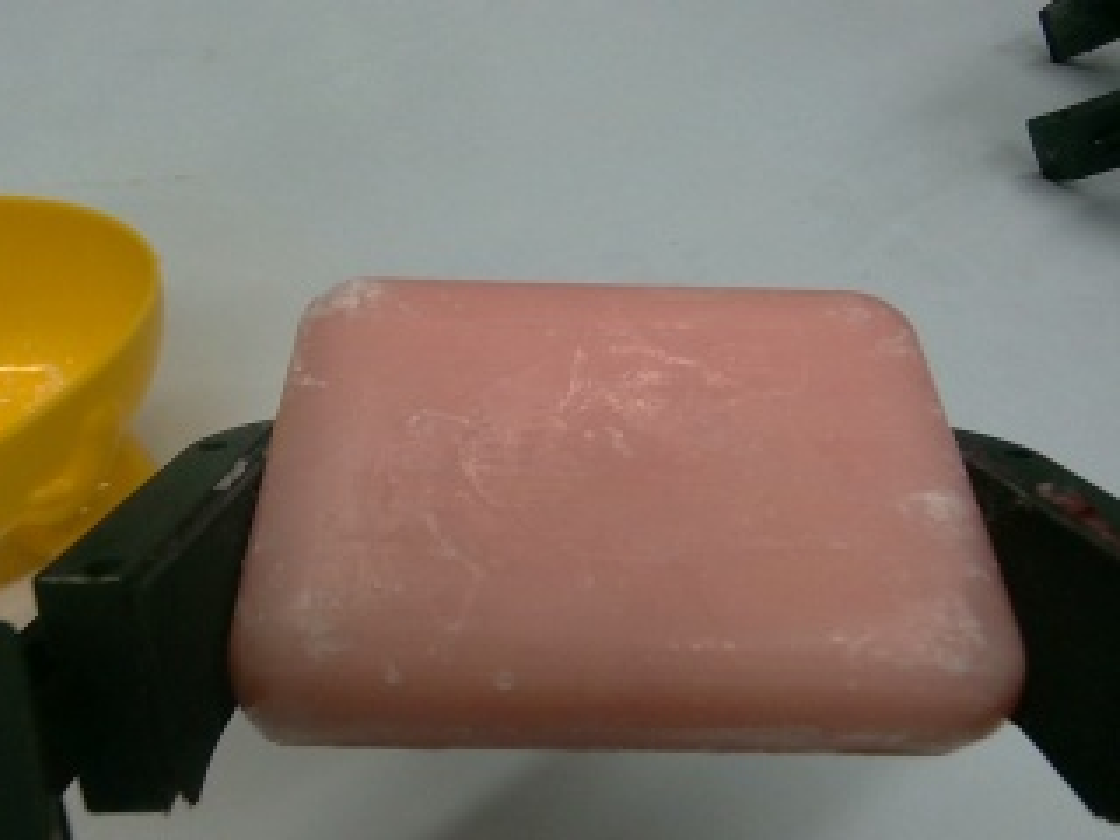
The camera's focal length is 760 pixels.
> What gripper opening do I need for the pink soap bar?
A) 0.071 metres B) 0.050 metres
B)
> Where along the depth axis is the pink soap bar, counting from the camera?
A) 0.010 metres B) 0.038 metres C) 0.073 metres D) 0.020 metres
C)
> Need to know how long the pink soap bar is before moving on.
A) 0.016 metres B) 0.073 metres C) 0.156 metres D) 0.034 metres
B)
